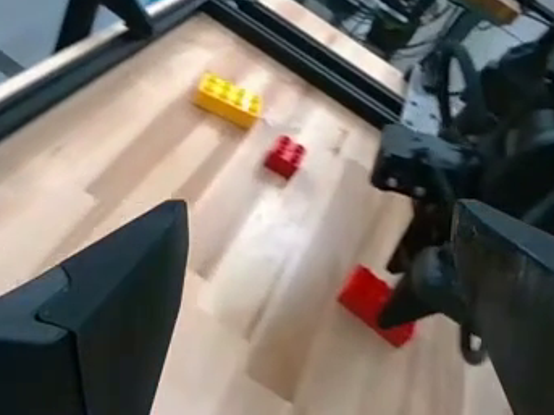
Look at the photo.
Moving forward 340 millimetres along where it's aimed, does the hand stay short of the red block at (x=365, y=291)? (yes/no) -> No
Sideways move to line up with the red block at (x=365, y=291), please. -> Right 0.060 metres
